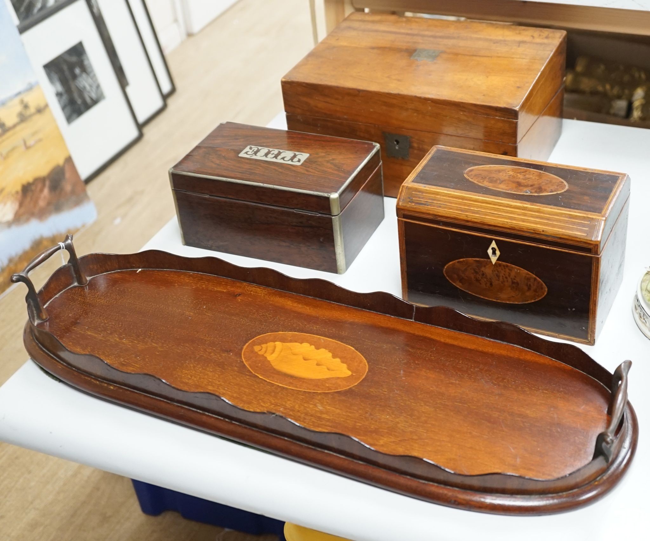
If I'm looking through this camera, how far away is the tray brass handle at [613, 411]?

39.0 inches

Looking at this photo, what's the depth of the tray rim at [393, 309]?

46.3 inches

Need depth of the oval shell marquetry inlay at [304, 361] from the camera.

44.9 inches

